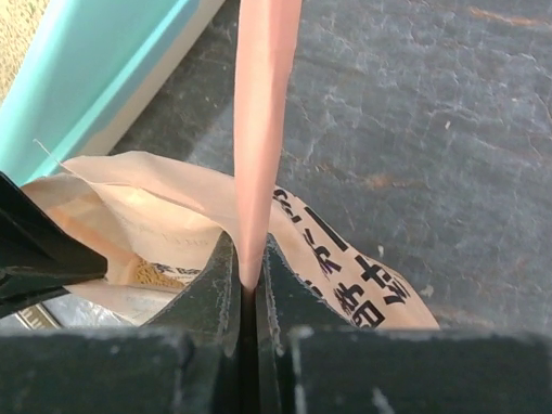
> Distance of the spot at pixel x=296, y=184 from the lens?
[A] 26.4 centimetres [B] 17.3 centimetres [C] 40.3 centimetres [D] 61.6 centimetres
C
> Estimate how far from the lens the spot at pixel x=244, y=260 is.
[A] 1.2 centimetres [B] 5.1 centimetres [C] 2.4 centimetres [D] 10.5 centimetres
D
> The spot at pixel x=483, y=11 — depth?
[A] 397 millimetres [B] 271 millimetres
A
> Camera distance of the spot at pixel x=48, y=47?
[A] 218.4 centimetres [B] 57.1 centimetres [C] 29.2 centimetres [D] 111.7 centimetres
C
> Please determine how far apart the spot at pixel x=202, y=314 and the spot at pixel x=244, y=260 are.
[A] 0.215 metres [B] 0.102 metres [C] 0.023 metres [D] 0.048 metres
C
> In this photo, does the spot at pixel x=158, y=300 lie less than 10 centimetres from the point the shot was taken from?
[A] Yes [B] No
B
